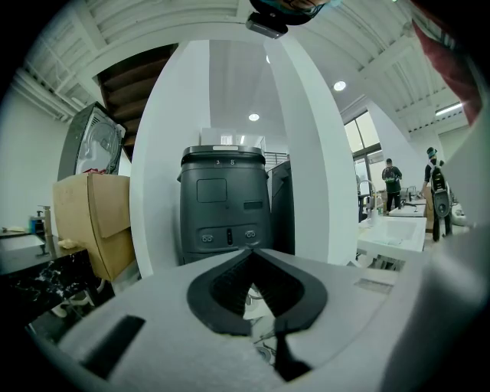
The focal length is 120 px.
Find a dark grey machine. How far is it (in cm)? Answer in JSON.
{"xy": [225, 210], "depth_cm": 58.8}
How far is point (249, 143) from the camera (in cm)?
590.9
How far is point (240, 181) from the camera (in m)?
0.622
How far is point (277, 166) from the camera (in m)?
0.972
